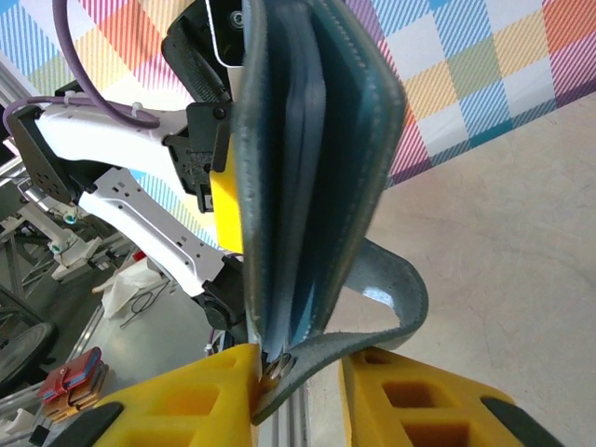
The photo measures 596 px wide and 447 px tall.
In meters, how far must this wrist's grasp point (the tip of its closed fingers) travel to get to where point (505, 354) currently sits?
0.383

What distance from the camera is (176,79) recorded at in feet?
2.237

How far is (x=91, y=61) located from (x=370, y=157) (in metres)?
0.769

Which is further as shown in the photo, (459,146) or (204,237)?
(204,237)

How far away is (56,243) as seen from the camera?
49.97 inches

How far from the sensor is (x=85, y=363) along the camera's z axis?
684 mm

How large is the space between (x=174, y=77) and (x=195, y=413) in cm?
71.2

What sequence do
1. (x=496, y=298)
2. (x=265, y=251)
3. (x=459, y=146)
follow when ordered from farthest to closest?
(x=459, y=146) → (x=496, y=298) → (x=265, y=251)

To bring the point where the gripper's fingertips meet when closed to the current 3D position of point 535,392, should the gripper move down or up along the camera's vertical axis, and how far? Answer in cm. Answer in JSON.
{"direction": "down", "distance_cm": 12.6}

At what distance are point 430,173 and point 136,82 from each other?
1.919 feet

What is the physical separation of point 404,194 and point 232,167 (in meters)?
0.606

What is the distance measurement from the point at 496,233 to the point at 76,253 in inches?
52.36

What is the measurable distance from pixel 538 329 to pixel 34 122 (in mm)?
575

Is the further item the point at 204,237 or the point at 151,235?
the point at 204,237

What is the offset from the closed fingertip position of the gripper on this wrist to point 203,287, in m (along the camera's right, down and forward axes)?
(-0.122, 0.048, 0.395)

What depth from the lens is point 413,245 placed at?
0.581 meters

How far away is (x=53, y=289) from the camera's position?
3.573 m

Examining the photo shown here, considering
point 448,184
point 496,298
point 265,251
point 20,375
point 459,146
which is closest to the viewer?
point 265,251

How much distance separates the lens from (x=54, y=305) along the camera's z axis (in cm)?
320.5

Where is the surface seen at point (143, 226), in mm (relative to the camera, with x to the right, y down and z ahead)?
(-191, 3, 465)

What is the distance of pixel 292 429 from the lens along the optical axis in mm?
445

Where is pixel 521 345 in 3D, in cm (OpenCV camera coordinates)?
(24.1, 12.9, 38.5)

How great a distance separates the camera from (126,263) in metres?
1.057

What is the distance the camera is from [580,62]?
0.694 m

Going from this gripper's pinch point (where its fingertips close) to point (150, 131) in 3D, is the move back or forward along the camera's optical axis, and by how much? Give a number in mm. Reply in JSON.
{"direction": "forward", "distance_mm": 231}

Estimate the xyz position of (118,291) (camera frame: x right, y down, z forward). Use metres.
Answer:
(-0.450, 0.173, 0.937)

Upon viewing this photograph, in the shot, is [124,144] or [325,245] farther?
[124,144]
